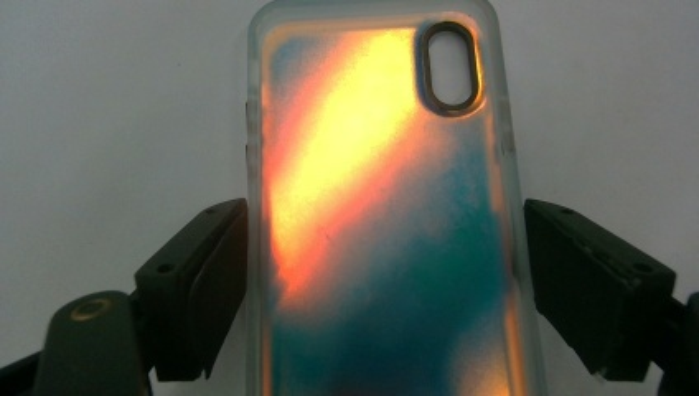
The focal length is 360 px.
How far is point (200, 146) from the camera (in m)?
0.11
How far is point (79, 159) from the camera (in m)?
0.11
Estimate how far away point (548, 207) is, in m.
0.08
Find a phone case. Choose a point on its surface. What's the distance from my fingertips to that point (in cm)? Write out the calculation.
Where the fingertips would meet: at (380, 222), depth ≈ 11.4 cm
Phone case: at (391, 309), depth ≈ 8.8 cm
Forward = object depth − fingertip depth = 8.8 − 11.4 = -2.6 cm
Right of the fingertips ≈ 0.1 cm
Down from the fingertips ≈ 2.0 cm
Straight-line distance = √(forward² + right² + down²) = √((-2.6)² + 0.1² + 2.0²) = 3.3 cm
